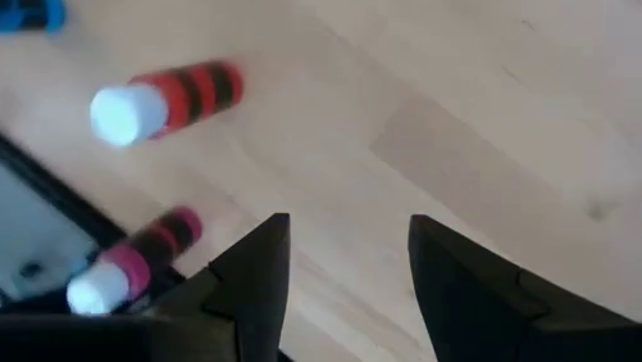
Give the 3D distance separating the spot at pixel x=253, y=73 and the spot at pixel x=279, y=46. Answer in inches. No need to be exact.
Straight line: 1 inch.
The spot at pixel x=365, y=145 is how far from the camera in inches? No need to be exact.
I'd say 10 inches.
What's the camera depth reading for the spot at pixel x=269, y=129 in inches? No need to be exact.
Around 11 inches.
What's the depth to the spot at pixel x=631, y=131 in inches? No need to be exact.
The spot at pixel x=631, y=131 sits about 9 inches away.
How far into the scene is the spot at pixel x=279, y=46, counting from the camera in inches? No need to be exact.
About 10 inches from the camera.
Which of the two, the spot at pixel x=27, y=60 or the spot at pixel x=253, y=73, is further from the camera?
Looks like the spot at pixel x=27, y=60.
